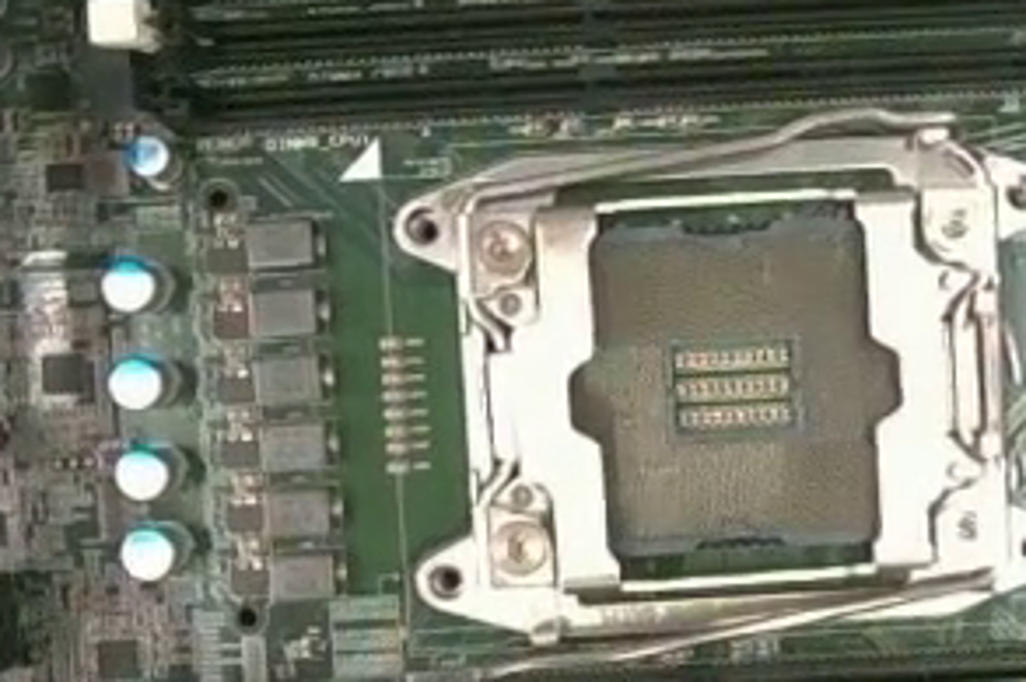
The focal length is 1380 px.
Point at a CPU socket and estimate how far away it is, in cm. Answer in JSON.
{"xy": [740, 344], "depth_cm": 21.7}
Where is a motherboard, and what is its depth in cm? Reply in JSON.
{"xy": [607, 396], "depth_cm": 21.7}
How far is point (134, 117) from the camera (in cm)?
20.1
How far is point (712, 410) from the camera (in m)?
0.218
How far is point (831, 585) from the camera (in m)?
0.220
